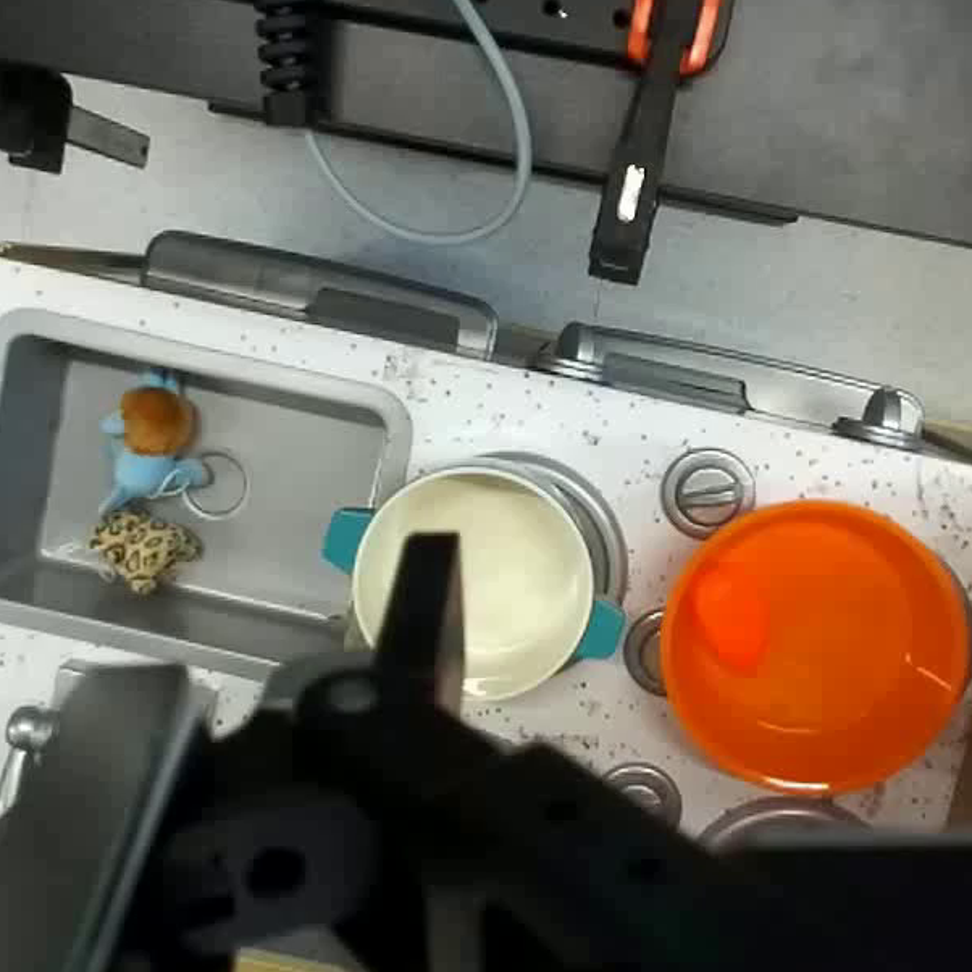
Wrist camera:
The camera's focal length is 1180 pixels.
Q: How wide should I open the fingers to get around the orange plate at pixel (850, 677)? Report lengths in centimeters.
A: The orange plate at pixel (850, 677): about 16.8cm.
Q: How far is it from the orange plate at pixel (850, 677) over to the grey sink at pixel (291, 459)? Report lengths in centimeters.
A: 36.4cm
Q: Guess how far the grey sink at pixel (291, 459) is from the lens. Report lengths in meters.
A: 0.744m, roughly.
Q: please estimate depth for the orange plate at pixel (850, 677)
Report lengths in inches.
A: 26.5in.
